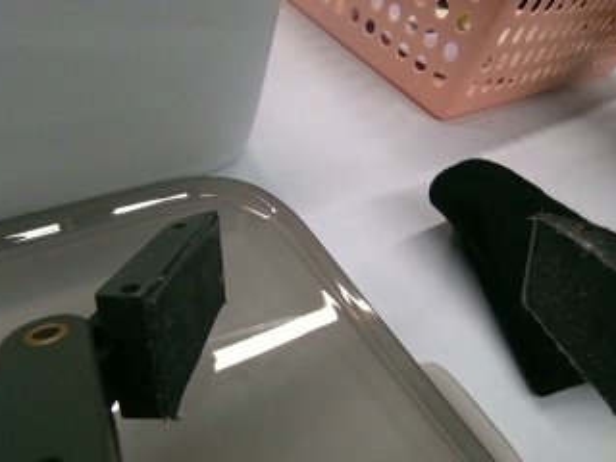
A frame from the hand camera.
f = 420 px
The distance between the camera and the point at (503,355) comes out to 14.5 cm.
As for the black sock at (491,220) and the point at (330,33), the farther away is the point at (330,33).
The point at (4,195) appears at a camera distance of 12.4 cm.
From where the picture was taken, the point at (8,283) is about 12.2 cm away.
